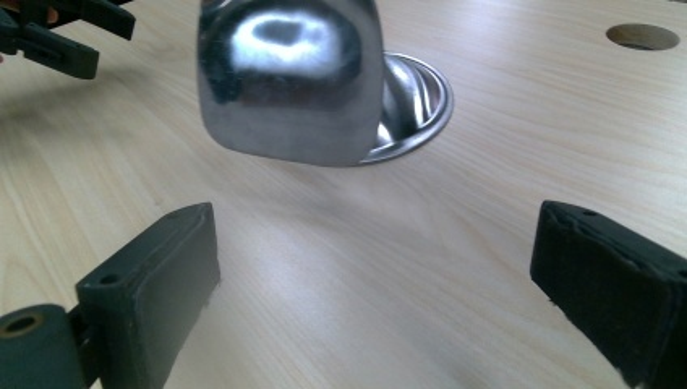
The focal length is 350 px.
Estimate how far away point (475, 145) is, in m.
0.221
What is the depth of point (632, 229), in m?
0.171
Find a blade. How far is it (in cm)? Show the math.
Location: (290, 80)
Edges: (200, 83), (381, 83)
Size in the image = 381 - 200 = 181 px
Real size: about 7.6 cm
Distance from the camera = focal length * real size / size in the image = 350 * 7.6 / 181 = 14.7 cm
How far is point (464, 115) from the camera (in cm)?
24.1
